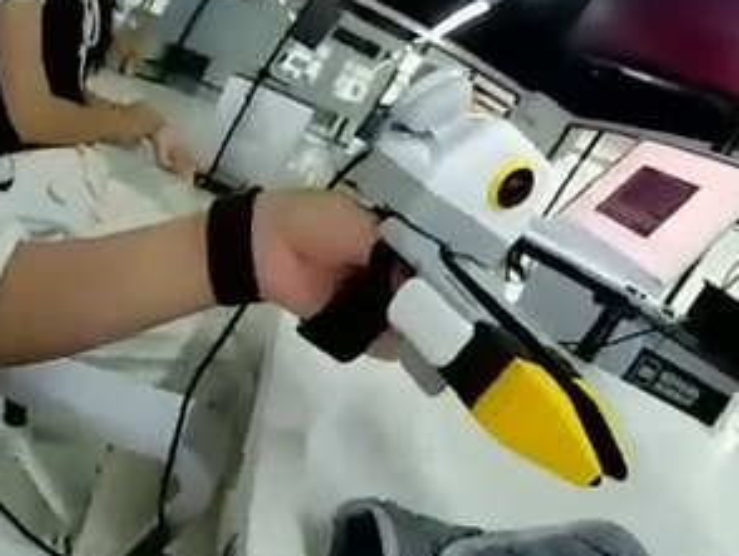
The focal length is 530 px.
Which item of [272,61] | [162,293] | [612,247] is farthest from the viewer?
[272,61]

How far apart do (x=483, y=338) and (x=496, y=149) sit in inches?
3.54

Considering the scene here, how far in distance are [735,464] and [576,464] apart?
68.3 centimetres

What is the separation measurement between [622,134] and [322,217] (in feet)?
19.199

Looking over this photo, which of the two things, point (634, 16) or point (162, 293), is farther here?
point (634, 16)

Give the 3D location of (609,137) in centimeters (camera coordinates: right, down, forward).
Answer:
(250.8, -166.2, 531.4)

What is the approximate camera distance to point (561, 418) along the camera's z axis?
16.7 centimetres

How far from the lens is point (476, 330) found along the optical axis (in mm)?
190

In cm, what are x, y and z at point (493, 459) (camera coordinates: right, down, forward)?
(7.8, 11.6, 31.8)

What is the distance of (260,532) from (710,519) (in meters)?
0.423

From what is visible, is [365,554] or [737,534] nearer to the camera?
[365,554]

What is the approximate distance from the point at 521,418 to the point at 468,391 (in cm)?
2.2

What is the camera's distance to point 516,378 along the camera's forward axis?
0.177 metres

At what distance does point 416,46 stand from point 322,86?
48.35 inches

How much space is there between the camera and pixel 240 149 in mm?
3703

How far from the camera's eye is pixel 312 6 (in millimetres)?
3040

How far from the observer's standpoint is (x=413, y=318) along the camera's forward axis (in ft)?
0.659

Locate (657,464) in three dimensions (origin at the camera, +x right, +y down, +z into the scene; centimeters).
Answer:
(28.7, 18.3, 45.3)

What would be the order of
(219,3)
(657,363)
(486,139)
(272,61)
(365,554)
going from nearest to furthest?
(365,554)
(486,139)
(657,363)
(272,61)
(219,3)

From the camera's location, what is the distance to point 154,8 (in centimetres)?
565.9

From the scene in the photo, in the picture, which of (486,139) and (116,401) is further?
(116,401)

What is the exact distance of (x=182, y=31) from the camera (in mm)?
5895

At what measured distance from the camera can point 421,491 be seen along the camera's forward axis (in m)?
0.251
